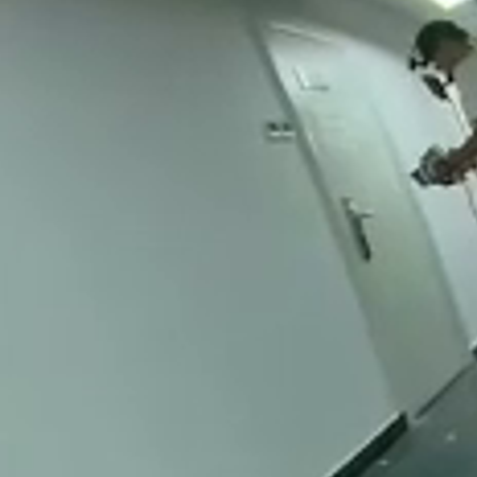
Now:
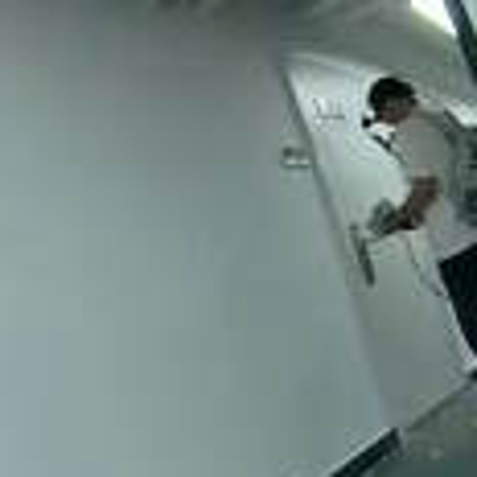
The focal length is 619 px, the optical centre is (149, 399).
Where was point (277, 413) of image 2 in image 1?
[280, 405]
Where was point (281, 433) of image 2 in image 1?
[285, 427]
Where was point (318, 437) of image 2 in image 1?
[325, 428]
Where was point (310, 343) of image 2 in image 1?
[309, 327]
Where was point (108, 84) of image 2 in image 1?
[74, 57]
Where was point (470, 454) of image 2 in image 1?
out of view
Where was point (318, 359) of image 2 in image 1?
[319, 344]
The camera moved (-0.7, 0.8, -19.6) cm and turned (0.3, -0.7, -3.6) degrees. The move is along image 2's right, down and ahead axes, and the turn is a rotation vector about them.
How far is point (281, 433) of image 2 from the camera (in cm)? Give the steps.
Same point in image 1: (285, 427)
Lens distortion: small
With the camera's turn undone = (285, 427) rotated by (-0.3, 0.7, 3.6) degrees = (291, 439)
Disparity in x = 291 - 281 = 10 px
Pixels from centre = 291 - 149 = 142 px
Depth = (focal length * move right - pixels from centre * move ahead) / disparity = (619 * (-0.7) - 142 * (-19.6)) / 10 = (-433.3 - (-2783.2)) / 10 = 2349.9 / 10 = 235.0 cm
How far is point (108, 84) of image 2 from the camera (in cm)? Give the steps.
Same point in image 1: (74, 57)
Lens distortion: too large to triangulate
Estimated depth: about 206.8 cm
